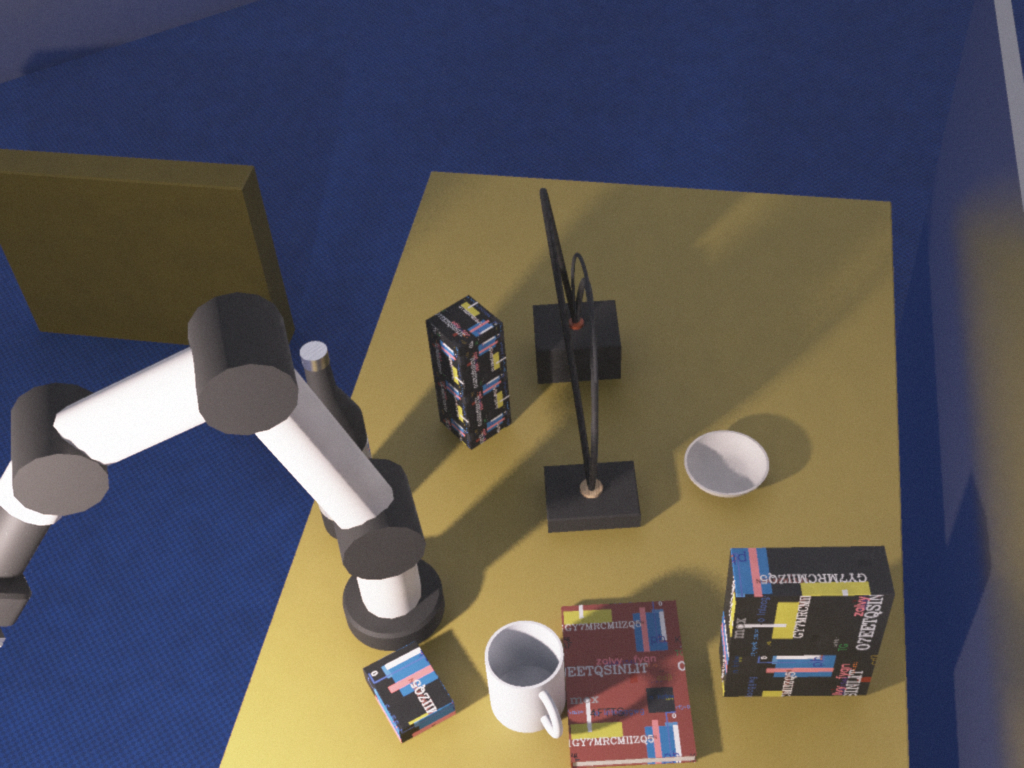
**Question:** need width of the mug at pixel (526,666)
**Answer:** The mug at pixel (526,666) measures 0.08 m across.

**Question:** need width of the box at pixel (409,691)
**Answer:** The box at pixel (409,691) measures 0.07 m across.

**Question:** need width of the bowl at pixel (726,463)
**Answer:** The bowl at pixel (726,463) measures 0.10 m across.

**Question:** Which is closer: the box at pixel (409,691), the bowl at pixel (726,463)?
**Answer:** Of the box at pixel (409,691) and the bowl at pixel (726,463), the lower depth value goes to the box.

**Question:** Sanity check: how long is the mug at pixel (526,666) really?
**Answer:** Along its longest axis, the mug at pixel (526,666) measures 0.12 m.

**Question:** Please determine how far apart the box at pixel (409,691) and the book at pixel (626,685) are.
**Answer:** The box at pixel (409,691) and the book at pixel (626,685) sit about 0.24 m from each other.

